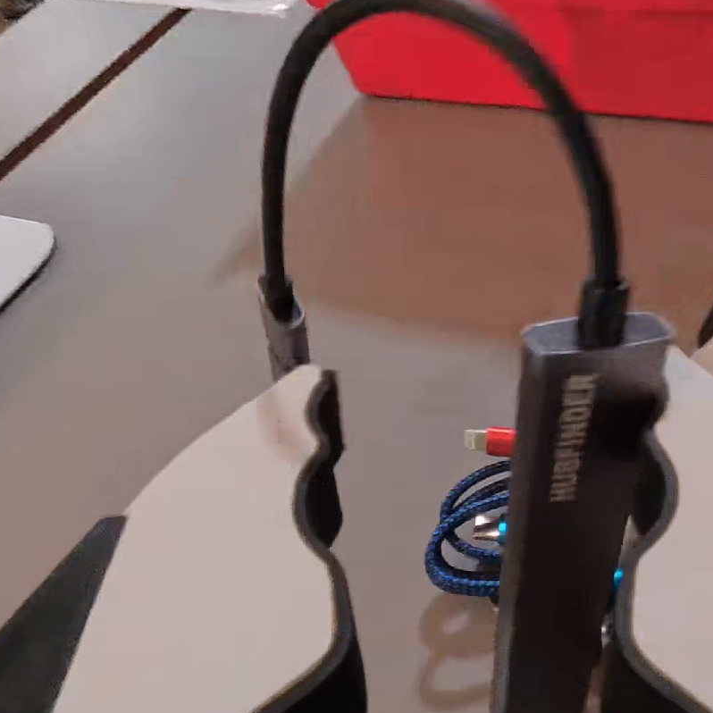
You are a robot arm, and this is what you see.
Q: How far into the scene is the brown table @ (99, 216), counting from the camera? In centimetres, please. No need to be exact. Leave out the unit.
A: 42
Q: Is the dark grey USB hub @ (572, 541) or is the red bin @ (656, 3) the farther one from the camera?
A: red bin
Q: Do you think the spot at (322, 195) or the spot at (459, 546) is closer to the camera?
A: spot at (459, 546)
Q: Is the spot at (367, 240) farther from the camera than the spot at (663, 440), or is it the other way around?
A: spot at (367, 240)
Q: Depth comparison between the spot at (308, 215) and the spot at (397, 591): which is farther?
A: spot at (308, 215)
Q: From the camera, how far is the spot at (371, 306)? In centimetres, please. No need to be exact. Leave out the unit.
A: 30
